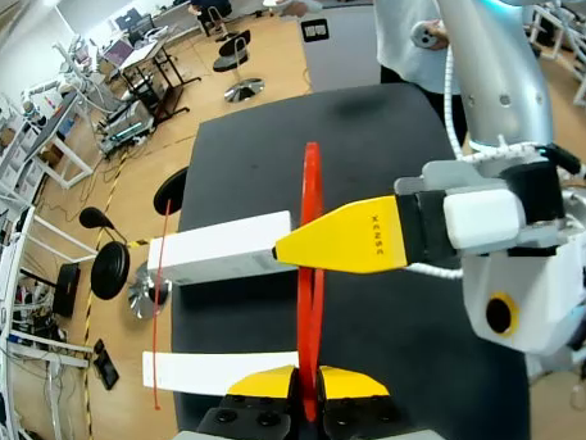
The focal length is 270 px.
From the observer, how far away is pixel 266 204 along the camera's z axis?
59.2cm

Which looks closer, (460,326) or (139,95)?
(460,326)

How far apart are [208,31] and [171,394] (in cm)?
466.4

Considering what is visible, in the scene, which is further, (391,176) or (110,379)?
(110,379)

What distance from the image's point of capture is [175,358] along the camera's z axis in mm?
357

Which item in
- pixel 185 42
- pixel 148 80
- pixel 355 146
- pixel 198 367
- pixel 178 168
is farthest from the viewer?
pixel 185 42

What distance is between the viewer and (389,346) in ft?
1.30

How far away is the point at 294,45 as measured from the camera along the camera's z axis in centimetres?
258.5

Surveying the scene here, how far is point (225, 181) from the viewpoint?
2.152 ft

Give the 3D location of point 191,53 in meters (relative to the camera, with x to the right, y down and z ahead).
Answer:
(-1.503, -2.471, 3.241)

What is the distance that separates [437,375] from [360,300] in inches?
7.62

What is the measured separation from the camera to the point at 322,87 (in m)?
1.76

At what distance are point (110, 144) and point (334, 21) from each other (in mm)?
2376

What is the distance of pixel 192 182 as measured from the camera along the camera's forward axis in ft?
2.25

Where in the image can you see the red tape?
(307, 317)

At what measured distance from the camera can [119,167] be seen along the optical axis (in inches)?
88.24

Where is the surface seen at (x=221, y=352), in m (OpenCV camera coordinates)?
(-0.139, 0.243, 0.455)

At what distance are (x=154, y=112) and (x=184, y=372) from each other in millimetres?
2708
